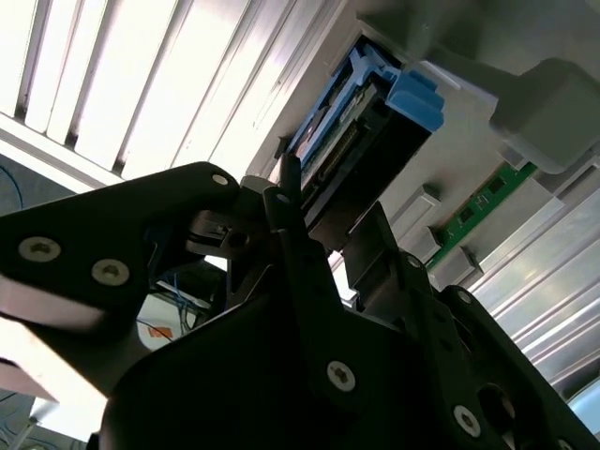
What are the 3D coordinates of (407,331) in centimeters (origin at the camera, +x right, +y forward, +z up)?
(2.6, 9.0, -2.6)

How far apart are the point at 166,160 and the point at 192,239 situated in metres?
0.207

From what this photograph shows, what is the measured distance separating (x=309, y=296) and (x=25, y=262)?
0.052 meters

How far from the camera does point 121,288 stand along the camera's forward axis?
0.066 meters

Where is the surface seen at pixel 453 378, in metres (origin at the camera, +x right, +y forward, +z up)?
(0.032, 0.075, -0.032)

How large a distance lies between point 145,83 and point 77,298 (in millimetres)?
242

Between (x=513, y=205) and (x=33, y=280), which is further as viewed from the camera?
(x=513, y=205)

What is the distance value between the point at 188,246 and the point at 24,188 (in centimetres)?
152.4

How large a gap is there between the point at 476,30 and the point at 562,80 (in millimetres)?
141

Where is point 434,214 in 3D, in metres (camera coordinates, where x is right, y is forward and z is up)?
(0.107, 0.291, 0.007)

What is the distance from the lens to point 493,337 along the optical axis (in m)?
0.106

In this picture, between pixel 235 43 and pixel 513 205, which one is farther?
pixel 513 205

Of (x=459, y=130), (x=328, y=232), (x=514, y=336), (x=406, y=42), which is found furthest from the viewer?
(x=514, y=336)

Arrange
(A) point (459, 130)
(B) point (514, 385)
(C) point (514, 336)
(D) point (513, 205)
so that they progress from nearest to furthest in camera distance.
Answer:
(B) point (514, 385), (A) point (459, 130), (D) point (513, 205), (C) point (514, 336)

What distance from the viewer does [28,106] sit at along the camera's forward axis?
0.279m

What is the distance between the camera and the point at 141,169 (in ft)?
0.980

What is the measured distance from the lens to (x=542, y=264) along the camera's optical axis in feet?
1.040

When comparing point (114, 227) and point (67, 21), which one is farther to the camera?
point (67, 21)

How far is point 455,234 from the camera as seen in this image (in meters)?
0.276

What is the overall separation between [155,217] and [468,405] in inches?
2.99

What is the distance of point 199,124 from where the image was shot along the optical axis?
0.276 meters

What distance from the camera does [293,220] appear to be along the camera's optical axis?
10.4 cm

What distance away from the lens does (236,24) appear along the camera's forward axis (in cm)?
23.9
